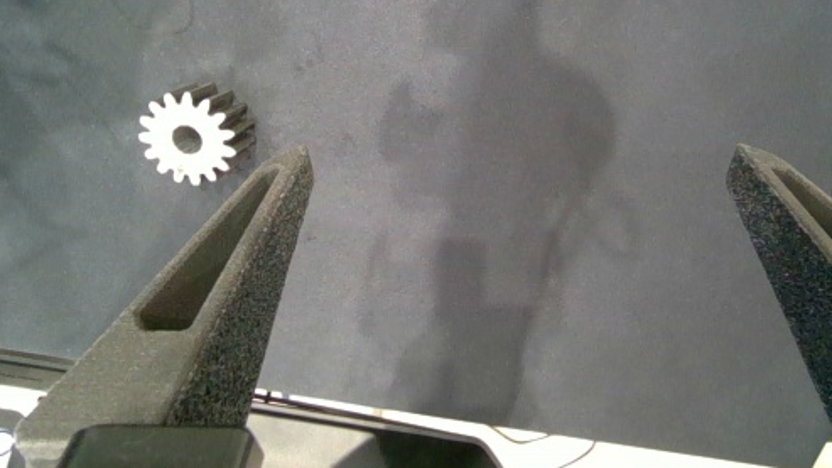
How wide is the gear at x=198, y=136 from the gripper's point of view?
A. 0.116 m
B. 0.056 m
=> B. 0.056 m
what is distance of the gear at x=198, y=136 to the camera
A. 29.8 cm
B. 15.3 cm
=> A. 29.8 cm
